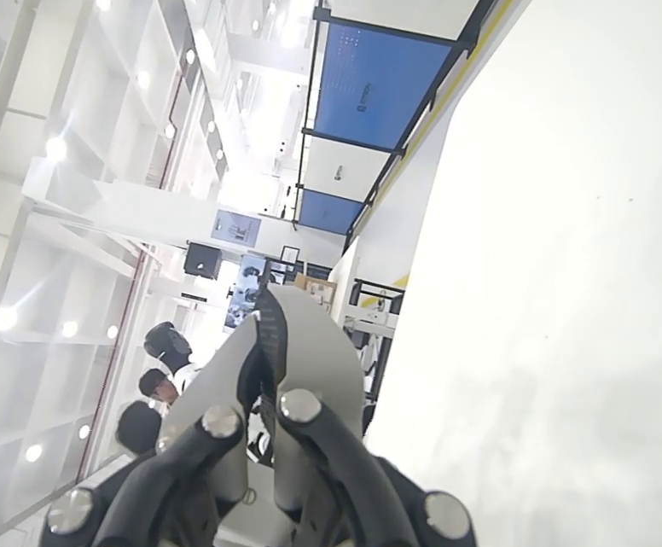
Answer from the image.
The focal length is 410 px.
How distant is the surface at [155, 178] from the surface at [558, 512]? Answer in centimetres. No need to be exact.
675 centimetres
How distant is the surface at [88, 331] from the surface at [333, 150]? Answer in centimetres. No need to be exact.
417 centimetres
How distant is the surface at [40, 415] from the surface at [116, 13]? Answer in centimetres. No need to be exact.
526 centimetres
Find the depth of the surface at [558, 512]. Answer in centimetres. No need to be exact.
22 centimetres
